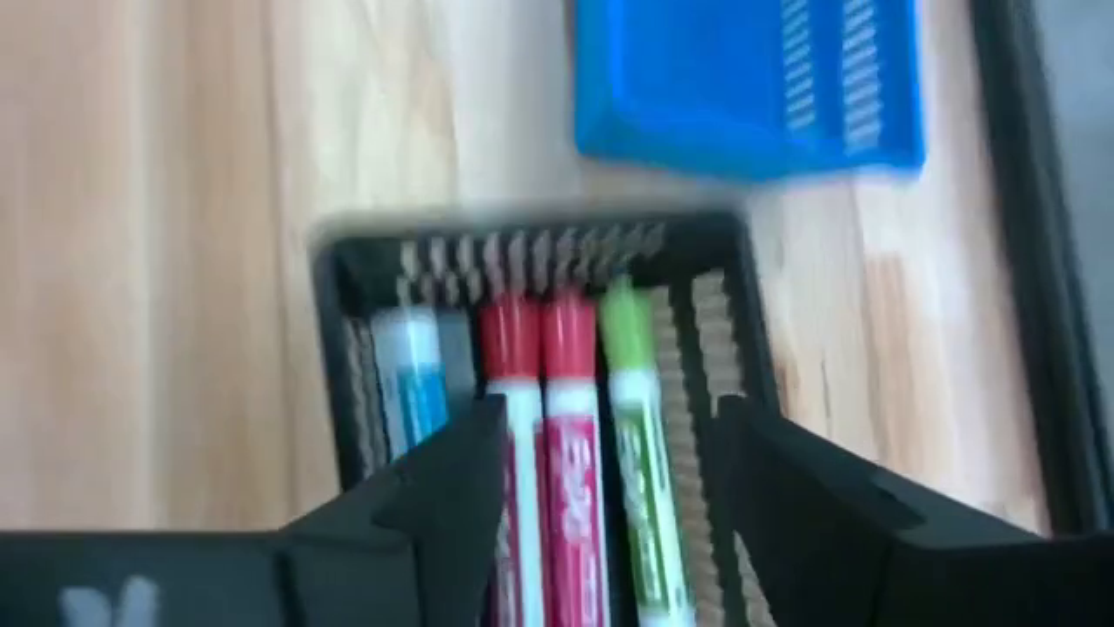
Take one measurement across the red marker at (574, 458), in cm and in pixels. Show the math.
Real span ≈ 1.6 cm
Edge pixels: (549, 459), (600, 458)
Span in pixels = √((600 - 549)² + (459 - 458)²) = 51 px
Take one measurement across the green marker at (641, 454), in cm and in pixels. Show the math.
Real span ≈ 1.4 cm
Edge pixels: (621, 457), (666, 451)
Span in pixels = √((666 - 621)² + (457 - 451)²) = 45 px
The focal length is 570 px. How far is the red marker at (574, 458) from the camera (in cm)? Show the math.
Distance = focal length · real span / span in pixels = 570 · 1.6 / 51 = 17.9 cm
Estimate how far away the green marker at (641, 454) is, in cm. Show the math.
Distance = focal length · real span / span in pixels = 570 · 1.4 / 45 = 17.7 cm
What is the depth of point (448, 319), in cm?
16.2
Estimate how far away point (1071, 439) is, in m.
0.262
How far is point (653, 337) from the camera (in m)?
0.186
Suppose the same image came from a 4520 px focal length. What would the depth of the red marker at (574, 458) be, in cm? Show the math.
Distance = focal length · real span / span in pixels = 4520 · 1.6 / 51 = 141.8 cm
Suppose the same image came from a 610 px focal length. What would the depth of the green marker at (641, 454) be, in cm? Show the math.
Distance = focal length · real span / span in pixels = 610 · 1.4 / 45 = 19.0 cm
